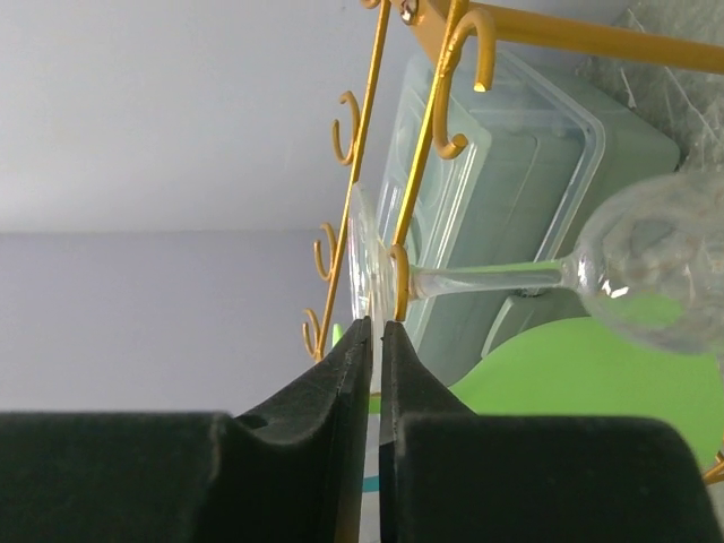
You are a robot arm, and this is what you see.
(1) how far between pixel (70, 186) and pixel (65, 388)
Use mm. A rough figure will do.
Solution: roughly 296 mm
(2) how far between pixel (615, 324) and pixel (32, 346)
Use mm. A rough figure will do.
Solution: roughly 834 mm
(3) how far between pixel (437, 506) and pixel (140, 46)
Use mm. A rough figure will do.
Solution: roughly 594 mm
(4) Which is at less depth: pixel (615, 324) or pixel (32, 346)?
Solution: pixel (615, 324)
